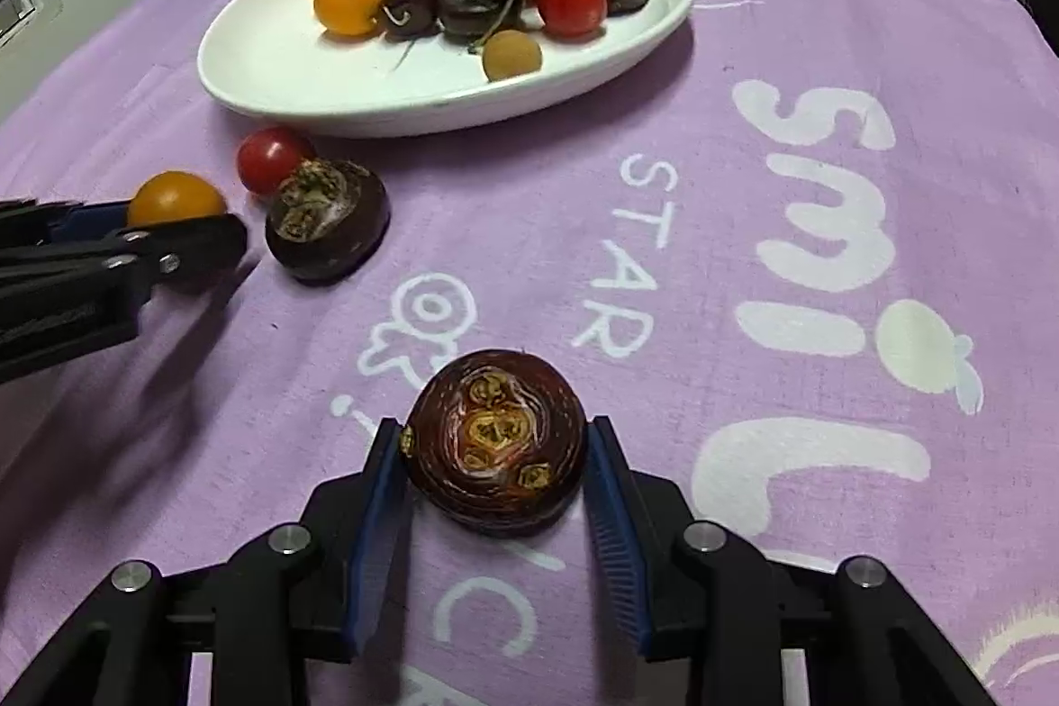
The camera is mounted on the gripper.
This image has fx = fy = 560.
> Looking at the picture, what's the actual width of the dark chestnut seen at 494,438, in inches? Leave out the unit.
1.5
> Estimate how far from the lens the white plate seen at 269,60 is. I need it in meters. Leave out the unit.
0.259
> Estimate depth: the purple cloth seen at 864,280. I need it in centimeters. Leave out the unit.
14.7
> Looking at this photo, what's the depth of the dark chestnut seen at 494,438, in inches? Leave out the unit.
4.2
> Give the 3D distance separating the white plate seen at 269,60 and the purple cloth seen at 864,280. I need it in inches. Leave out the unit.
11.4
